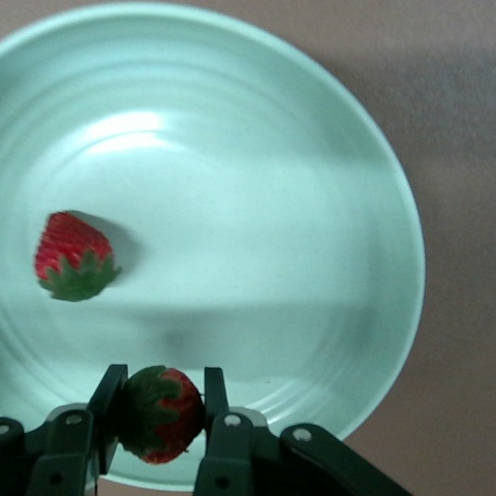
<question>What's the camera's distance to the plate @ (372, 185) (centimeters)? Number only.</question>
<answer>13.2</answer>
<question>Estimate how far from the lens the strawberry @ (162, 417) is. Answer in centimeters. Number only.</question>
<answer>12.7</answer>
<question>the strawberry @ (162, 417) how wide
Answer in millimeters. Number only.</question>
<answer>29</answer>
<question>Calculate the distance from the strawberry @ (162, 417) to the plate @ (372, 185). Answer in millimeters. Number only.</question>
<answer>102</answer>
